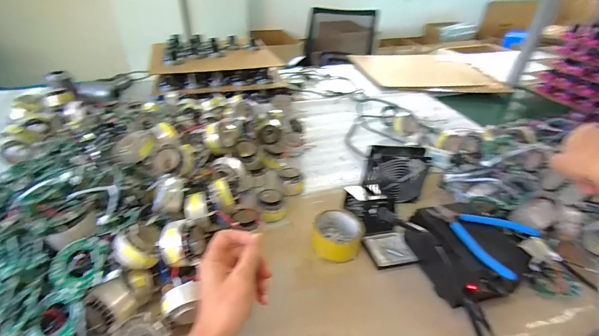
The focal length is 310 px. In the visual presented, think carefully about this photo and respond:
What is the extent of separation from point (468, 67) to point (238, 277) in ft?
5.07

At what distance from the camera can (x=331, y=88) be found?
1253 mm

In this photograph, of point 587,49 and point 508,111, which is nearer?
point 587,49

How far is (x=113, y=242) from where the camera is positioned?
41.1 cm

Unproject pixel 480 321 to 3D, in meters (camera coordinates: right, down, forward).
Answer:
(0.249, 0.213, 0.447)

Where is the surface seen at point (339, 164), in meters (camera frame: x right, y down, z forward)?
(0.098, -0.008, 0.798)

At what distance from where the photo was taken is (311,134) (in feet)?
2.98

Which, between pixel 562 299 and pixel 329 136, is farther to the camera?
pixel 329 136

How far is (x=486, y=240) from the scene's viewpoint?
1.807ft

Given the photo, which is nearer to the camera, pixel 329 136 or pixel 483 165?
pixel 483 165

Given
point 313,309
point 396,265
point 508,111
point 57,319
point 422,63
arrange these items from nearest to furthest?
point 57,319 → point 313,309 → point 396,265 → point 508,111 → point 422,63

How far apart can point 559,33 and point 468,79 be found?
33.2 centimetres

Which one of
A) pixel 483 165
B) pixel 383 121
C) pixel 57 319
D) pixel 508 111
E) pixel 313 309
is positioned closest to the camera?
pixel 57 319

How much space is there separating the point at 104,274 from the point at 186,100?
0.65 meters

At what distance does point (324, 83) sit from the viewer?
1.28 metres

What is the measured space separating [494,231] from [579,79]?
3.567ft

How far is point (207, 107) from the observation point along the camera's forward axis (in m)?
0.88

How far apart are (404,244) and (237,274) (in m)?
0.33

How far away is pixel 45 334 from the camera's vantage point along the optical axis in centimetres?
35.2

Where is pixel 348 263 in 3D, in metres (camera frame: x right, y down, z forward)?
(0.084, 0.164, 0.545)

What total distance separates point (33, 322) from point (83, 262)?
0.08 meters

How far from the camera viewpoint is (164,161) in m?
0.55

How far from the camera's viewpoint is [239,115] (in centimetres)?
86.9
